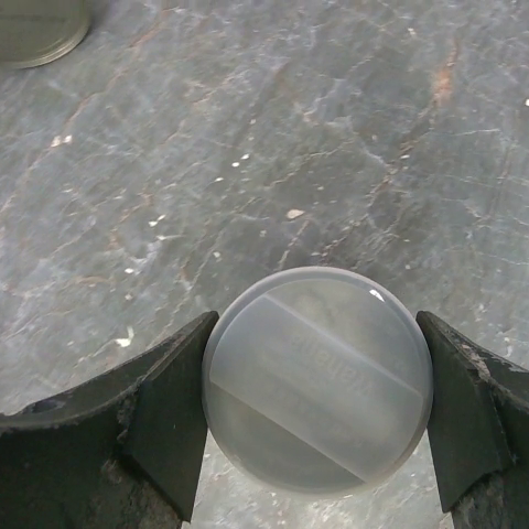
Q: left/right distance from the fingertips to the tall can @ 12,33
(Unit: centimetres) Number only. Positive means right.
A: -16.6
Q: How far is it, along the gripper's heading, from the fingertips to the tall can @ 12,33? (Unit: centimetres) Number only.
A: 16.6
